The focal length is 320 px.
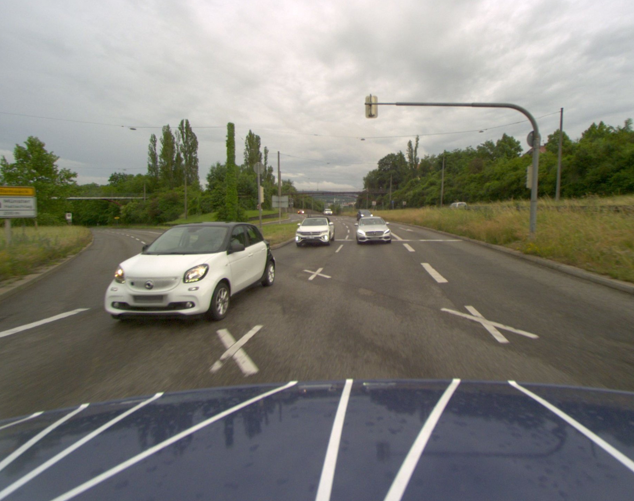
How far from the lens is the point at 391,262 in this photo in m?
11.4

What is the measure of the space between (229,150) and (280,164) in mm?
23537

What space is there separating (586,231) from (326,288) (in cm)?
832

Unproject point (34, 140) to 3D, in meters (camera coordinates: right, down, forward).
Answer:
(-29.73, -11.87, 36.33)

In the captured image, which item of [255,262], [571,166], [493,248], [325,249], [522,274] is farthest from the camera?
[571,166]

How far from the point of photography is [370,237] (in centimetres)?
1697

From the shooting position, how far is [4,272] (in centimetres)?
821

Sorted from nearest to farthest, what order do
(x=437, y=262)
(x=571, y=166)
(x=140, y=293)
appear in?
(x=140, y=293)
(x=437, y=262)
(x=571, y=166)

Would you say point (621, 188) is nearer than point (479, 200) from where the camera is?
Yes

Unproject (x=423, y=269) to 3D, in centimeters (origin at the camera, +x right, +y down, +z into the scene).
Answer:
(338, 60, 970)

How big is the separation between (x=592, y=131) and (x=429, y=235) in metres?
59.4

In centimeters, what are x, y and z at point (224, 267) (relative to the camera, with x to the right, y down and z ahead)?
(-147, 26, 542)

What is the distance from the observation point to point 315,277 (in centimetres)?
902

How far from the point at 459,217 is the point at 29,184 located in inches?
1756

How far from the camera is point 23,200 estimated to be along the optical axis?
1258 centimetres

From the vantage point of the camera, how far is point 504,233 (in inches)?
491

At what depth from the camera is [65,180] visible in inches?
1517

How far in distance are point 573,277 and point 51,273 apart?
49.8ft

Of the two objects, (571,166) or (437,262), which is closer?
(437,262)

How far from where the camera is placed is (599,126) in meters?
52.7

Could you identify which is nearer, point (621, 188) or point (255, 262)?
point (255, 262)

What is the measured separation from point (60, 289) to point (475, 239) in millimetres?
15838

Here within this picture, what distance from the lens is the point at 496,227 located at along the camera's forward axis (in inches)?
543
